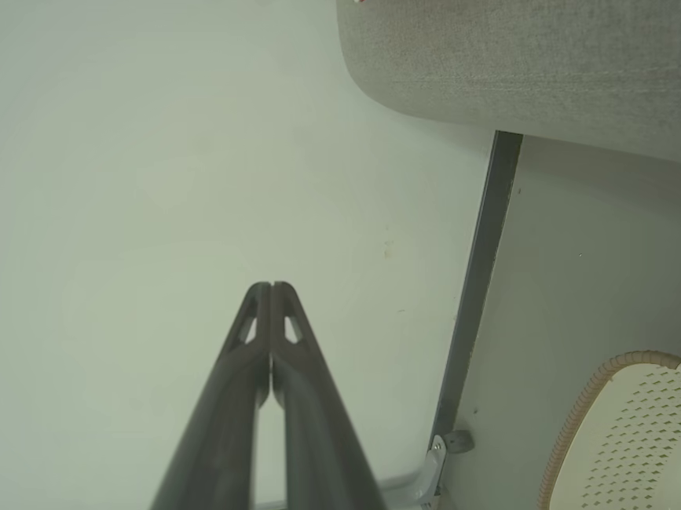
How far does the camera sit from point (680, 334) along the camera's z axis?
1.499ft

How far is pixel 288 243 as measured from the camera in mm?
626

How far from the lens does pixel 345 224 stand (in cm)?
64.0

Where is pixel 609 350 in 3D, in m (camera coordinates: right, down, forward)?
(0.355, 0.128, 0.539)

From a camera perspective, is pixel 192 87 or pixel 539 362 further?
pixel 539 362

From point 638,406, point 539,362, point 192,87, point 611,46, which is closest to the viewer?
point 611,46

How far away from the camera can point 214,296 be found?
24.66 inches

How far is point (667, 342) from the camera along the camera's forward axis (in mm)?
470

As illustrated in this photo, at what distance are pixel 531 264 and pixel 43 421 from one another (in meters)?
0.918

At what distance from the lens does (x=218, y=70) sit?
0.501 m

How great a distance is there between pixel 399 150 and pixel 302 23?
224 millimetres

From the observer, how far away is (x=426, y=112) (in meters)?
0.367

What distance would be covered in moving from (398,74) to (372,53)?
1.80 inches

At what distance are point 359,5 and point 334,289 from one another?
0.437m

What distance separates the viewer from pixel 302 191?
1.961ft

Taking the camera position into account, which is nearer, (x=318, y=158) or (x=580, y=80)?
(x=580, y=80)

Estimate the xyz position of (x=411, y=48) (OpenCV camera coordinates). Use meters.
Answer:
(0.049, -0.147, 0.288)

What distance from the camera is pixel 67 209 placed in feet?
1.666

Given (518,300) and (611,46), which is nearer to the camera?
(611,46)

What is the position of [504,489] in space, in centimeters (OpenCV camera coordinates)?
(31.7, 45.3, 74.0)

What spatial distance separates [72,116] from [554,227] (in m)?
0.704

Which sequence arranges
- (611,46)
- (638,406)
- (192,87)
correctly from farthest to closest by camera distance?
(192,87), (638,406), (611,46)

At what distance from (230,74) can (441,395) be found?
29.78 inches
